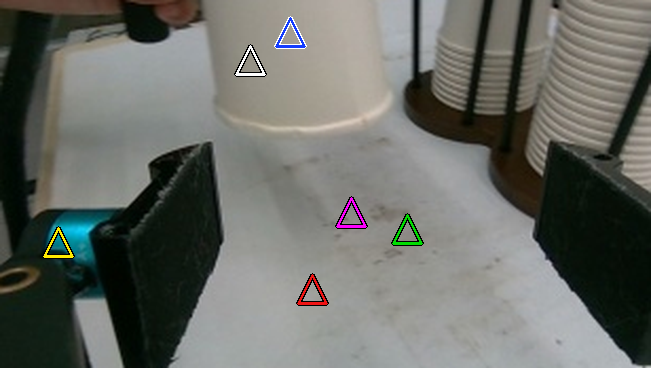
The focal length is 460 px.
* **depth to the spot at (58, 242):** 8.2 cm.
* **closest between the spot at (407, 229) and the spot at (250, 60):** The spot at (250, 60).
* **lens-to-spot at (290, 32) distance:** 14.6 cm.
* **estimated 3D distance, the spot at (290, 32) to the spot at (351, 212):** 12.9 cm.
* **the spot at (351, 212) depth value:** 25.6 cm.
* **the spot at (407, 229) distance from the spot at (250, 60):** 13.0 cm.
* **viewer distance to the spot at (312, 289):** 21.4 cm.
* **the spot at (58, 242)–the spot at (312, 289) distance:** 14.3 cm.
